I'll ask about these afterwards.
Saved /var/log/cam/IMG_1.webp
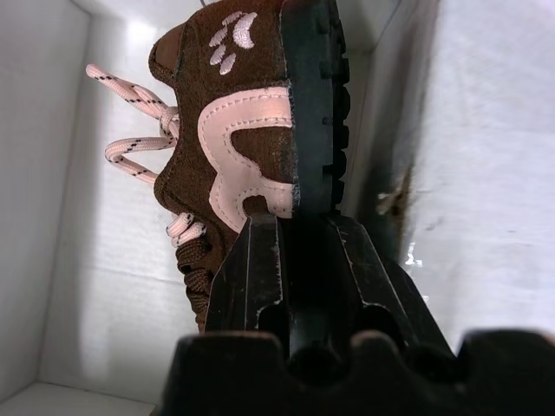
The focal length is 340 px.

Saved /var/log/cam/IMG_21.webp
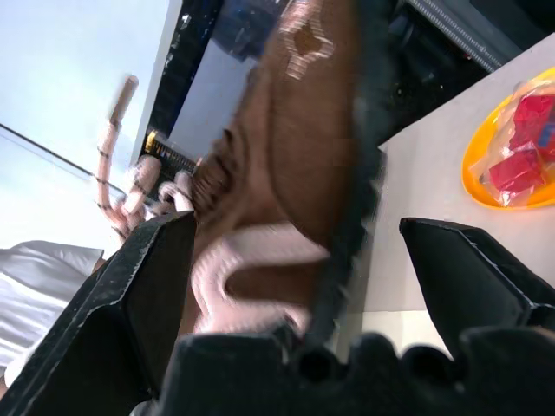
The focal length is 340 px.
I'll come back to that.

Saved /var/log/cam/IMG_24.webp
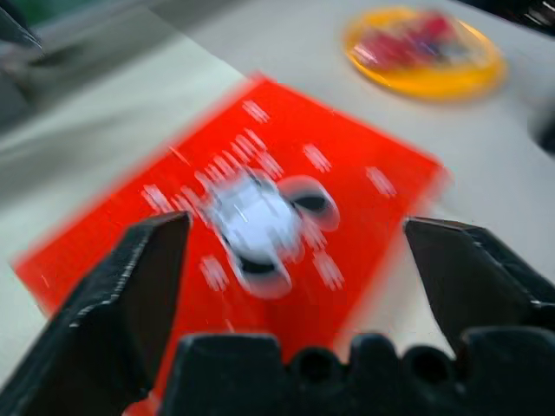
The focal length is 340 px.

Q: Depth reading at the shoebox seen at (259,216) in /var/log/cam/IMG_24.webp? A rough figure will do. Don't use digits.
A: twenty centimetres
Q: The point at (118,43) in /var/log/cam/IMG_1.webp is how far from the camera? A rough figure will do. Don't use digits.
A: nineteen centimetres
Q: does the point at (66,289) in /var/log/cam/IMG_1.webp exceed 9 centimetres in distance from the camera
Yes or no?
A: yes
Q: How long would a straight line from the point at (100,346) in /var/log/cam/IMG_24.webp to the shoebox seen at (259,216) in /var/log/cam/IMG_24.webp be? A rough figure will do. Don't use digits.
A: fourteen centimetres
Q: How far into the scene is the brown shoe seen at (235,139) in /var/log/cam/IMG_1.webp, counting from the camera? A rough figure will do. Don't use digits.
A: ten centimetres
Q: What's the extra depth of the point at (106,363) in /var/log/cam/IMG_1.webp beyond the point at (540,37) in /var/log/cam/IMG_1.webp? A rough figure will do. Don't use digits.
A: nine centimetres
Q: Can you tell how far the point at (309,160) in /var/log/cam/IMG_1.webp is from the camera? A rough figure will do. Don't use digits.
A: nine centimetres
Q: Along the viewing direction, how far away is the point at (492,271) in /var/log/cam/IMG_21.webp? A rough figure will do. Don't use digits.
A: seven centimetres
